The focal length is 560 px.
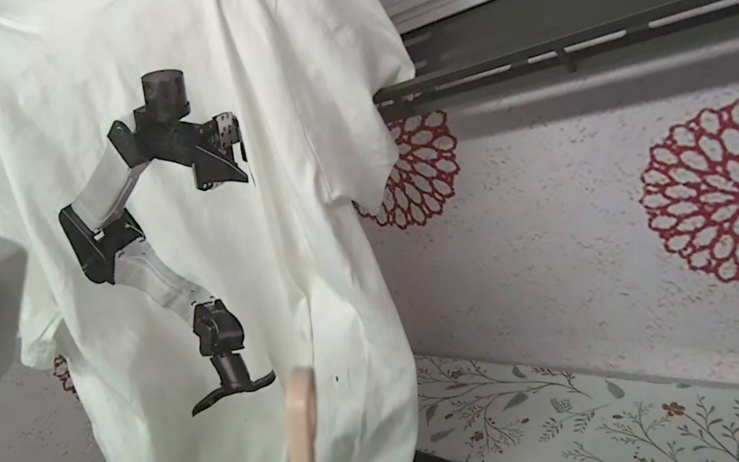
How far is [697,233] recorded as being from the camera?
1.882 feet

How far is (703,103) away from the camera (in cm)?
52.0

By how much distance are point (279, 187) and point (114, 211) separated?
15.1cm

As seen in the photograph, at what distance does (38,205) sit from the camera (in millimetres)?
447

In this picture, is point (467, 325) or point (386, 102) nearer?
point (386, 102)

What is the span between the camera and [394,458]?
1.708ft

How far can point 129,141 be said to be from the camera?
46.1 centimetres

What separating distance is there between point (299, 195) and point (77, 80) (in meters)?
0.21

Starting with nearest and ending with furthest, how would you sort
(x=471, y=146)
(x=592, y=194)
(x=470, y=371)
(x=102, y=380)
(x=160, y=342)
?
(x=102, y=380), (x=160, y=342), (x=592, y=194), (x=471, y=146), (x=470, y=371)

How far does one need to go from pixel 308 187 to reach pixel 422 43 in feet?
0.68

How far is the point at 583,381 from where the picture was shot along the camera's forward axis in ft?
2.15

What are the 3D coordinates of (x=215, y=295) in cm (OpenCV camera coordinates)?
(-14.6, 5.5, 51.4)

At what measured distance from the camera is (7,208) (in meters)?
0.45

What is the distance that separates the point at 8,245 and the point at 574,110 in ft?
1.86

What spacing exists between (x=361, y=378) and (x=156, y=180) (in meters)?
0.24

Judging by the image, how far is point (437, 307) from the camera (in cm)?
79.0

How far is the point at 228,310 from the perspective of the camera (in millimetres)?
518

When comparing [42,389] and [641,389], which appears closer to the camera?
[641,389]

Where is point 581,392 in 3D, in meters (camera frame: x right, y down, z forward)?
(0.222, 0.159, 0.643)

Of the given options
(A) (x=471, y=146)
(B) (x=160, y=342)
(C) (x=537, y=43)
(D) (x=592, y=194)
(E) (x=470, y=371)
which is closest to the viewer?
(C) (x=537, y=43)

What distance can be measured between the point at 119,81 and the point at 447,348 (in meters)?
0.55

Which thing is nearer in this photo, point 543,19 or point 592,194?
point 543,19

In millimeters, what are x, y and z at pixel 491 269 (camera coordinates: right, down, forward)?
(145, 41, 716)
